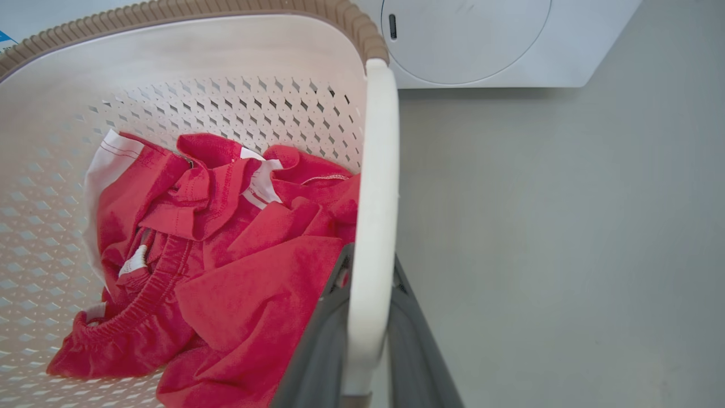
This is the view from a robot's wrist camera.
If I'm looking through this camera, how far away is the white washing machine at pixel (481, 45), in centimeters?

roughly 20.8 cm

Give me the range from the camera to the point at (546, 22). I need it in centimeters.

roughly 18.3 cm

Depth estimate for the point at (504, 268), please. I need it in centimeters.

roughly 19.7 cm

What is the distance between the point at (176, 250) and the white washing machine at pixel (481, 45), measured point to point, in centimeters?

roughly 28.2 cm

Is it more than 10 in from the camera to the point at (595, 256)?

no

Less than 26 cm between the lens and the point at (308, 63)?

yes

